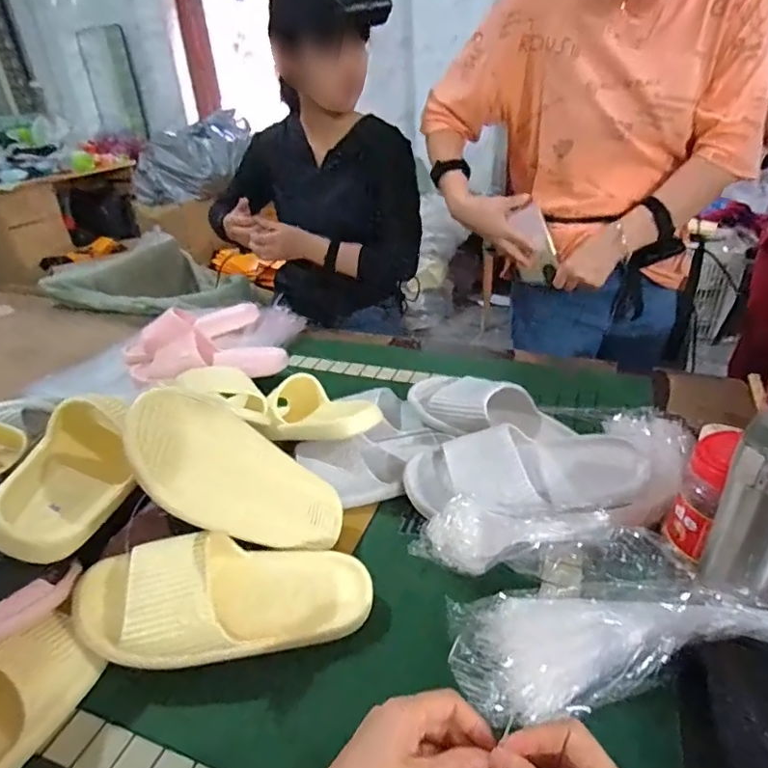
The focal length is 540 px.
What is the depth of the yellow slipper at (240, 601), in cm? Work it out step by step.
Opposite edges: (69, 620), (367, 571)
Physical span across the line of sight ≈ 28.3 cm
Span in pixels = √((367 − 69)² + (620 − 571)²) = 302 px
Depth = focal length × physical span / span in pixels = 540 × 28.3 / 302 = 50.6 cm
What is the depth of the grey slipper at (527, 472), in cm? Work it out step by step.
Opposite edges: (404, 475), (649, 462)
Physical span across the line of sight ≈ 28.6 cm
Span in pixels = √((649 − 404)² + (475 − 462)²) = 245 px
Depth = focal length × physical span / span in pixels = 540 × 28.6 / 245 = 63.0 cm
